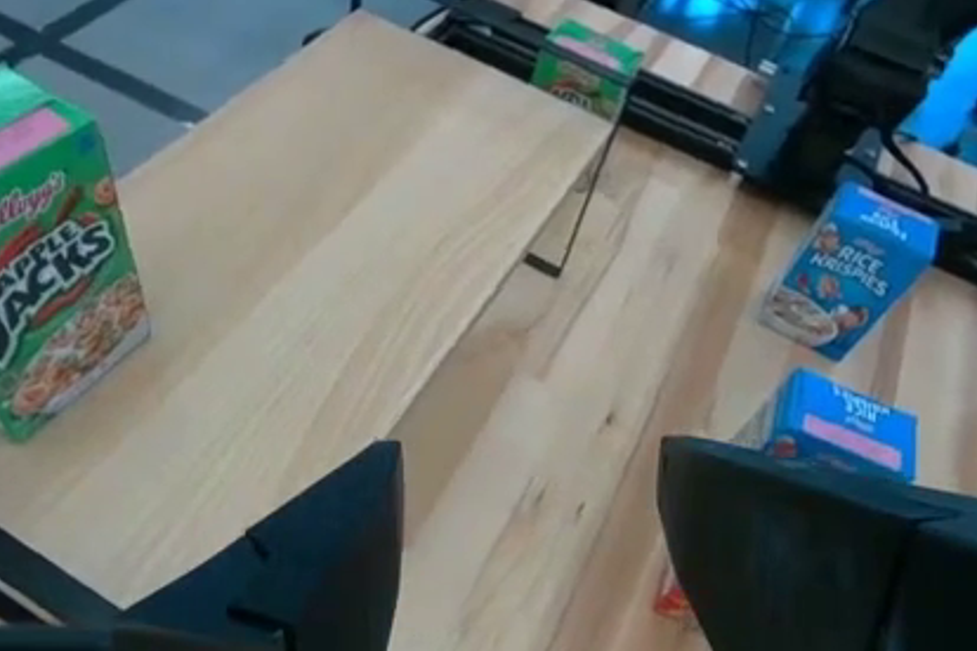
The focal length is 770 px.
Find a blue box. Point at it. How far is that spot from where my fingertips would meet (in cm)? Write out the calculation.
Where the fingertips would meet: at (531, 476), depth ≈ 11.0 cm
Blue box: at (864, 253), depth ≈ 54.4 cm
Ahead = object depth - fingertip depth = 54.4 - 11.0 = 43.4 cm
Right of the fingertips ≈ 27.9 cm
Down from the fingertips ≈ -8.3 cm
Straight-line distance = √(ahead² + right² + down²) = √(43.4² + 27.9² + (-8.3)²) = 52.3 cm
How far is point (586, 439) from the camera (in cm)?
53.1
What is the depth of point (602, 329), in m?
0.598
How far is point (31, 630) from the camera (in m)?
0.035
